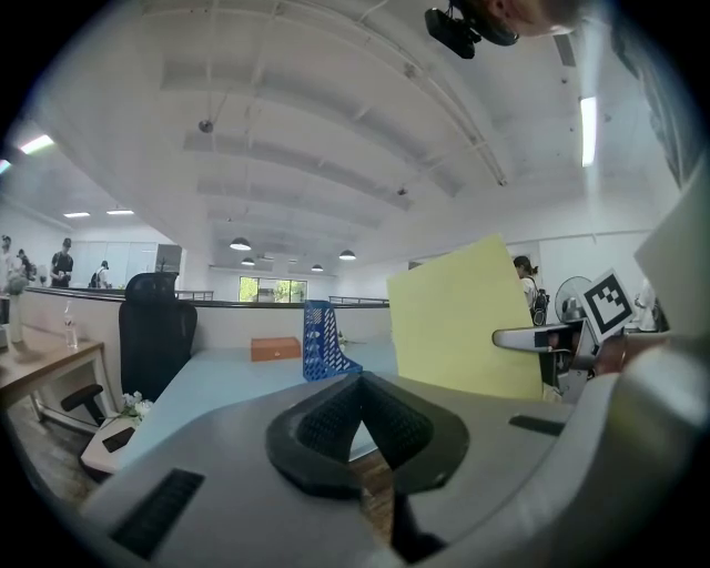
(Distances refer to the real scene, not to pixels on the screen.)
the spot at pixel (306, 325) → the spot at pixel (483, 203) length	4.11 m
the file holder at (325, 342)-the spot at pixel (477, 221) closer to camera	The file holder at (325, 342)
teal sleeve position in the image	Not in view
